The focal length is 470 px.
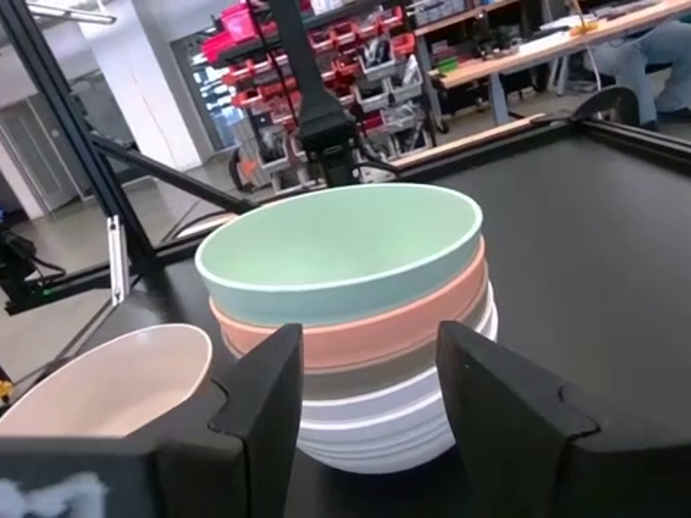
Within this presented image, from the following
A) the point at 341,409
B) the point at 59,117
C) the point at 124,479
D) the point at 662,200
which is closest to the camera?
the point at 124,479

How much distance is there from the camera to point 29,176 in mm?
4726

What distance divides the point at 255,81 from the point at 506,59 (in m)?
1.183

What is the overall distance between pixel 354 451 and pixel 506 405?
0.185 metres

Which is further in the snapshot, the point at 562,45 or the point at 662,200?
the point at 562,45

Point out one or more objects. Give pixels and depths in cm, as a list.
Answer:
- salmon-orange bowl [360, 324]: 20.2 cm

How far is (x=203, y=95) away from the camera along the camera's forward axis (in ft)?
16.378

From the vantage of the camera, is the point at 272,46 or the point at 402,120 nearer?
the point at 272,46

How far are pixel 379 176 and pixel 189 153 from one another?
191.11 inches

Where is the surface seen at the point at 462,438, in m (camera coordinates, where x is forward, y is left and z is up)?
(0.091, -0.023, -0.035)

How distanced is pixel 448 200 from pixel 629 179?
0.366 meters

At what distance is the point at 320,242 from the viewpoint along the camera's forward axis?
327 mm

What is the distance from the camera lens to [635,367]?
0.299 meters

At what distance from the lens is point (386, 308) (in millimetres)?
204

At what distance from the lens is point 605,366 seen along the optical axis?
1.010ft

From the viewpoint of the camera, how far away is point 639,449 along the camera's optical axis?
0.048m

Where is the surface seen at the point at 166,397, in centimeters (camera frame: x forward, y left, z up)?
(39.6, 15.7, -12.1)

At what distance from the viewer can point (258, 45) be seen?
2119 millimetres
